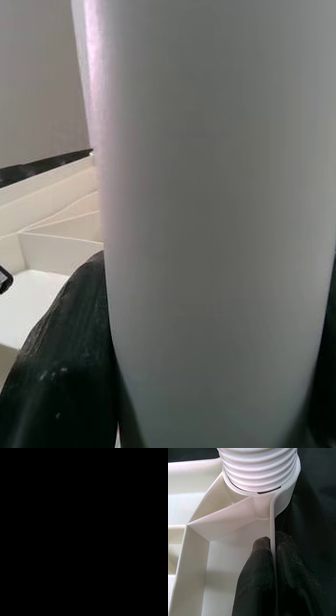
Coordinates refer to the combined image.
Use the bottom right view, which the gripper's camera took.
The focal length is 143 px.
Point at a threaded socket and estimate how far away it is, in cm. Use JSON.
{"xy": [260, 469], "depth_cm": 8.9}
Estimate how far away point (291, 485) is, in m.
0.106
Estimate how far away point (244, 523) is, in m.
0.138
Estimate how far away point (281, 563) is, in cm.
6.5
